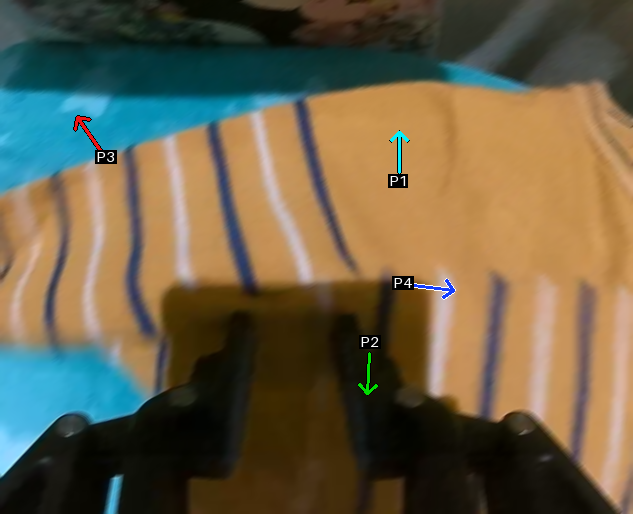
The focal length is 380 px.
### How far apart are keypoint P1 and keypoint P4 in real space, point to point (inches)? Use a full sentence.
The estimated distance from keypoint P4 to keypoint P1 is 2.7in.

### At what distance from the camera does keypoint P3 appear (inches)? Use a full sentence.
The distance between the lens and keypoint P3 is 7.9in.

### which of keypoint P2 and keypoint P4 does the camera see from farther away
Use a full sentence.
Comparing keypoint P2 with keypoint P4, the object at greater depth is keypoint P4.

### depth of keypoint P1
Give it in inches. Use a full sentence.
From the lens, keypoint P1 is about 5.9in away.

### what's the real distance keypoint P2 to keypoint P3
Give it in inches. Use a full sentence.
Keypoint P2 and keypoint P3 sit about 9.4in from each other.

